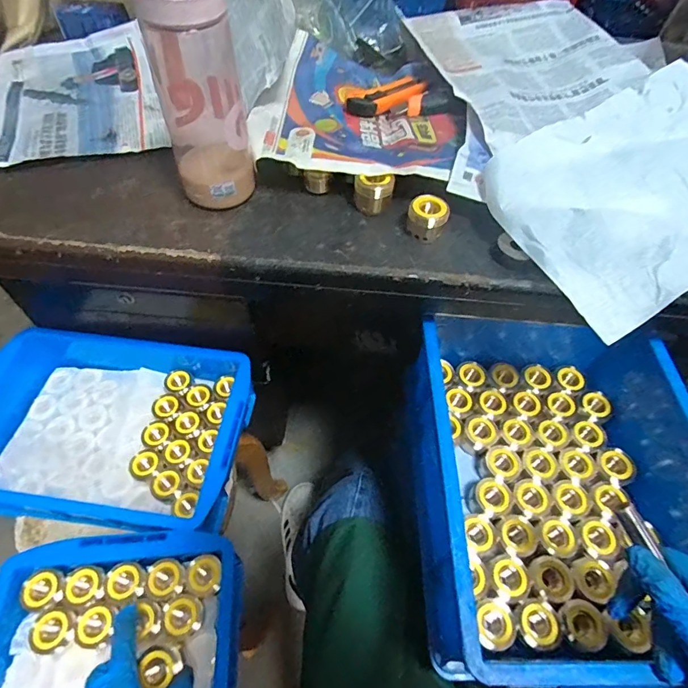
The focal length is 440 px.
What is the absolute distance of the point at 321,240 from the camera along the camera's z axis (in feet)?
1.442

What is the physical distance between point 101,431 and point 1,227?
0.306 metres

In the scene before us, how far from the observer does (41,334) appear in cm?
62.9

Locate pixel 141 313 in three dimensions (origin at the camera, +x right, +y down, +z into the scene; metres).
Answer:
(-0.276, -0.041, 0.593)

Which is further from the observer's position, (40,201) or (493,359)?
(493,359)

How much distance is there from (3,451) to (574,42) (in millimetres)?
939

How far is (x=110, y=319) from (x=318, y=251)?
0.350 metres

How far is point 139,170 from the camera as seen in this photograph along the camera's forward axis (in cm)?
48.4

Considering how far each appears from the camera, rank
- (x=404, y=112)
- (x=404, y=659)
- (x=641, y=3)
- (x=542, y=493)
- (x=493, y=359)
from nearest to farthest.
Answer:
1. (x=404, y=659)
2. (x=542, y=493)
3. (x=404, y=112)
4. (x=493, y=359)
5. (x=641, y=3)

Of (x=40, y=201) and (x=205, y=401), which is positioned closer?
(x=40, y=201)

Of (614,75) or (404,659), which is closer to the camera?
(404,659)

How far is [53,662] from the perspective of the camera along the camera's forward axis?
17.55 inches

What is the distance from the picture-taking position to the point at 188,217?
448 millimetres

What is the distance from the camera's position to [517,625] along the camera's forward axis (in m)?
0.400

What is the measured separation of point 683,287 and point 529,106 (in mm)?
283

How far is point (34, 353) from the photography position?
0.629 m

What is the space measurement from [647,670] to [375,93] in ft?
1.990

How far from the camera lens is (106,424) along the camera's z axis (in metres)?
0.625

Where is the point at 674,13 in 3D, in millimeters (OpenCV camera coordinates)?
(473, -473, 626)

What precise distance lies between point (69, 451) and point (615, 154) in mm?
748

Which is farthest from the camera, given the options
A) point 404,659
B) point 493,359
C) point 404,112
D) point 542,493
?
point 493,359

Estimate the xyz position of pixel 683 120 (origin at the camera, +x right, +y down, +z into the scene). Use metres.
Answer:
(0.348, -0.229, 0.447)

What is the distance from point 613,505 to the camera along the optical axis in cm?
47.0
